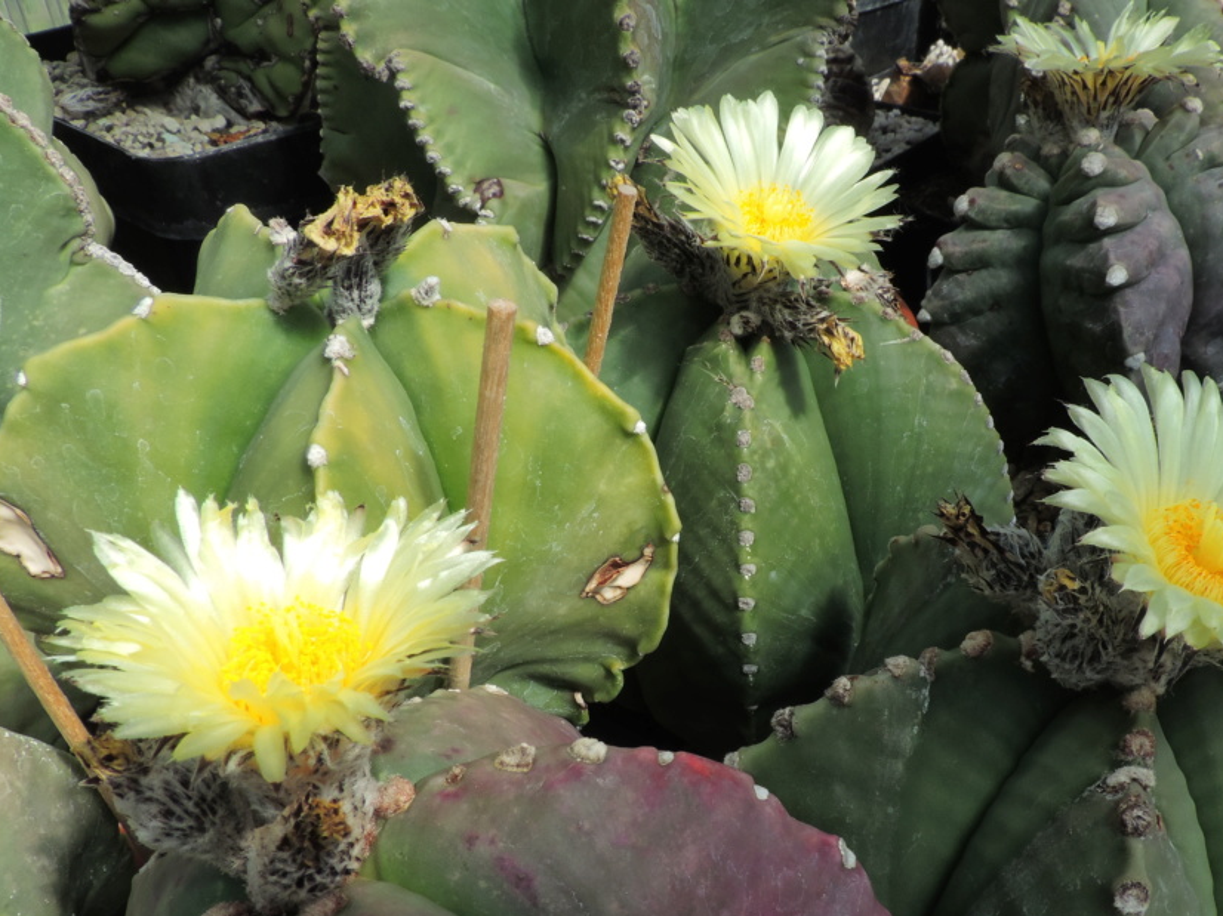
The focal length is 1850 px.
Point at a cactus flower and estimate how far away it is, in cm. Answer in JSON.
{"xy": [270, 628], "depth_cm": 25.0}
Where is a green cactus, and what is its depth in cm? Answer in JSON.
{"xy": [776, 419], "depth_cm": 36.6}
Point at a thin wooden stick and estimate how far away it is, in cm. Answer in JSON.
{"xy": [486, 449], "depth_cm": 29.3}
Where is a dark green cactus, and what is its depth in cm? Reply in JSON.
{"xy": [1124, 264], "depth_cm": 39.7}
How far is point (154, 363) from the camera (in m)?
0.308
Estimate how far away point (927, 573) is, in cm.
34.5
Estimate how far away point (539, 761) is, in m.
0.274
